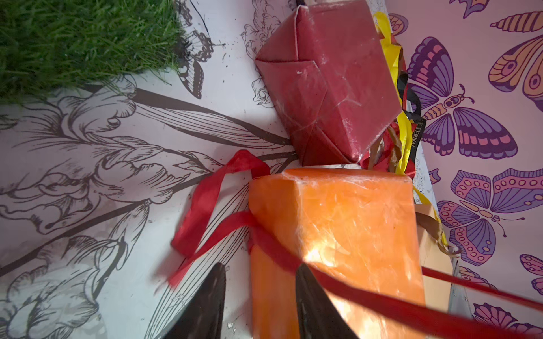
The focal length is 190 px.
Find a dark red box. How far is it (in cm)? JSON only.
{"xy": [326, 79], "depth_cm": 16.5}
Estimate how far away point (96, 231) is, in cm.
12.2
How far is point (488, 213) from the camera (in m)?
0.48
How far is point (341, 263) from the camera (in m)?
0.12
